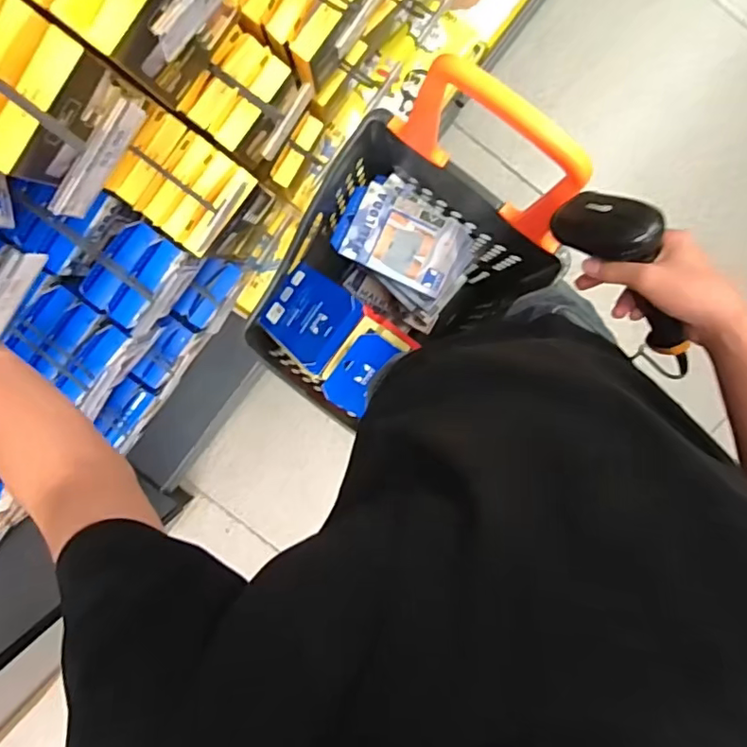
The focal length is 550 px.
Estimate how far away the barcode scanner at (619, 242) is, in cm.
49.9
